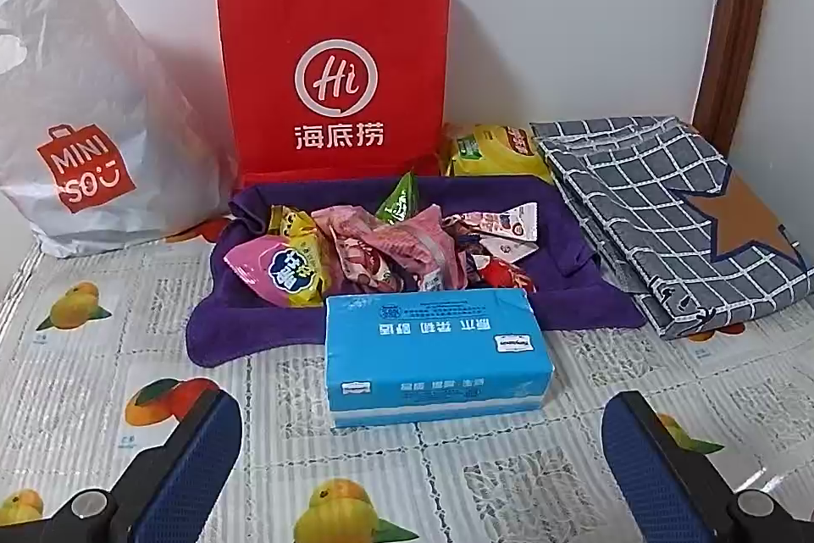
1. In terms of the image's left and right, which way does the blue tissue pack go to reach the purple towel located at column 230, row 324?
left
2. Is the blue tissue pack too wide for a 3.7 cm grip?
Yep.
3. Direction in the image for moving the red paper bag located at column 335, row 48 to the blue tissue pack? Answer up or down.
down
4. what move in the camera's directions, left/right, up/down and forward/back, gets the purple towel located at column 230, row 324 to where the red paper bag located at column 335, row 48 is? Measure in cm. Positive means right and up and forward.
[6.7, 25.7, 8.5]
